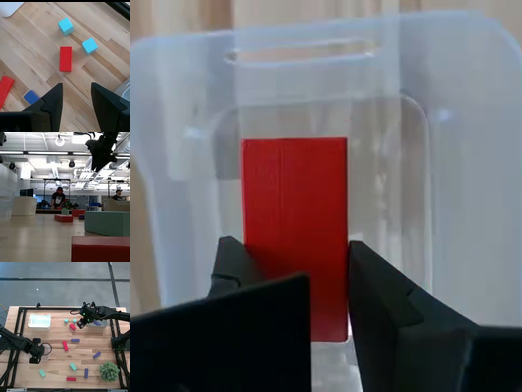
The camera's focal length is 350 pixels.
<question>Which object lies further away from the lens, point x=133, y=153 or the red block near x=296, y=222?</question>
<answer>point x=133, y=153</answer>
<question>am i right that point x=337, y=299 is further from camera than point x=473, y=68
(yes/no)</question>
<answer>no</answer>
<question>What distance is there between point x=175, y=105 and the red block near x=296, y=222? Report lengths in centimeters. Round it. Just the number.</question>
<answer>13</answer>
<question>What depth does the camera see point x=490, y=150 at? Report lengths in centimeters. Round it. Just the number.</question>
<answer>19</answer>
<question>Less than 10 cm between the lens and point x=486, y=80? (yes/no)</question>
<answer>no</answer>
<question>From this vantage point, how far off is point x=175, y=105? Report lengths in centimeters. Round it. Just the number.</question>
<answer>19</answer>
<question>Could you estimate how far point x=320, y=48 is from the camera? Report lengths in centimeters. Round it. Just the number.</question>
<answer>18</answer>
